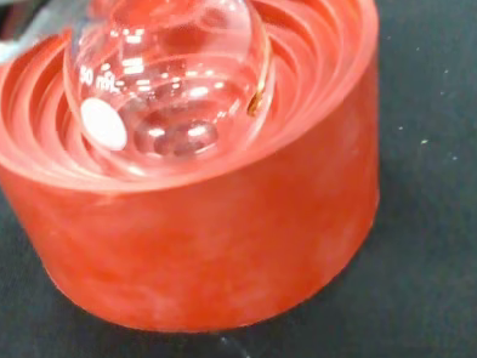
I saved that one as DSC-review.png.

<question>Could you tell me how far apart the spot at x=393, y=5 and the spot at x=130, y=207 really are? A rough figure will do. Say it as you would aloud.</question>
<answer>One hundred forty-four millimetres.</answer>
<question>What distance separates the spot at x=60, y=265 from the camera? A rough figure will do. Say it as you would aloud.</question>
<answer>One hundred sixty-eight millimetres.</answer>
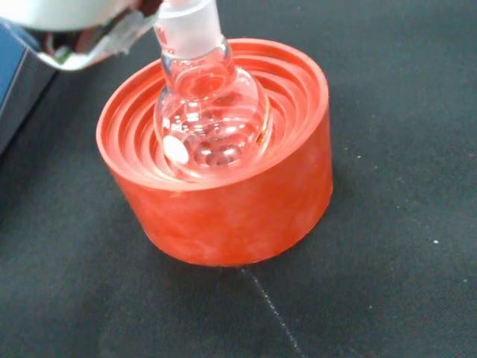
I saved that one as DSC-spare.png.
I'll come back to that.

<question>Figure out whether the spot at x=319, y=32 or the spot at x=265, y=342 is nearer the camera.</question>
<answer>The spot at x=265, y=342.</answer>
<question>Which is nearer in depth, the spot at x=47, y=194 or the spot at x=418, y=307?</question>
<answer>The spot at x=418, y=307.</answer>
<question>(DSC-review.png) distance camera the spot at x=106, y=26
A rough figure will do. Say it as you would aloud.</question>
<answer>One hundred fifty-eight millimetres.</answer>
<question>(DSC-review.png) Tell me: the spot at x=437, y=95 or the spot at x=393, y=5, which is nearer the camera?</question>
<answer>The spot at x=437, y=95.</answer>
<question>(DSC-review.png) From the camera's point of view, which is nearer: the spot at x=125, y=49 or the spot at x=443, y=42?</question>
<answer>The spot at x=125, y=49.</answer>
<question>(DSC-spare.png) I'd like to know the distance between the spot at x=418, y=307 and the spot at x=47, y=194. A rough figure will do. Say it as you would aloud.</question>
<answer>One hundred eighty-one millimetres.</answer>
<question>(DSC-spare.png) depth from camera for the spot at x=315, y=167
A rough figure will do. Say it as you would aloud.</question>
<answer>One hundred seventy-six millimetres.</answer>
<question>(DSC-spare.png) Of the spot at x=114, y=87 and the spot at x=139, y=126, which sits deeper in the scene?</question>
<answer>The spot at x=114, y=87.</answer>
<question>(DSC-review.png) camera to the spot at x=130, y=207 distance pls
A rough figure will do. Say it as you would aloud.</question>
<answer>One hundred forty-two millimetres.</answer>
